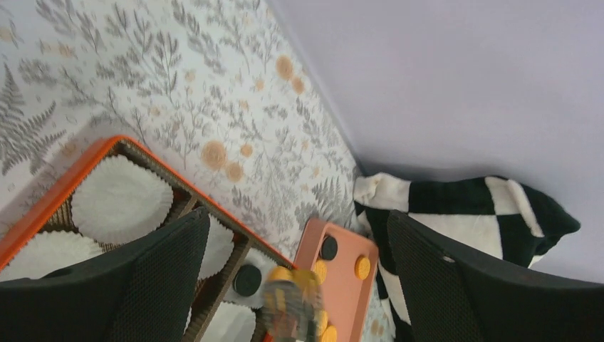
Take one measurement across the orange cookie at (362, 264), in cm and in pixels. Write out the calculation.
True size ≈ 5.1 cm
Edge pixels: (362, 256), (362, 279)
Size in the image = 279 − 256 = 23 px
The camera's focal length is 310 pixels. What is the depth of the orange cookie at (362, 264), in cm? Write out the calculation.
Depth = focal length × true size ÷ size in the image = 310 × 5.1 ÷ 23 = 68.7 cm
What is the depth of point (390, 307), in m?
0.786
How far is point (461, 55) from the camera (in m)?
0.426
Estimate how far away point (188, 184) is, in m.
0.340
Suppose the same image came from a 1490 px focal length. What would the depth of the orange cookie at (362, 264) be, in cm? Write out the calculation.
Depth = focal length × true size ÷ size in the image = 1490 × 5.1 ÷ 23 = 330.4 cm
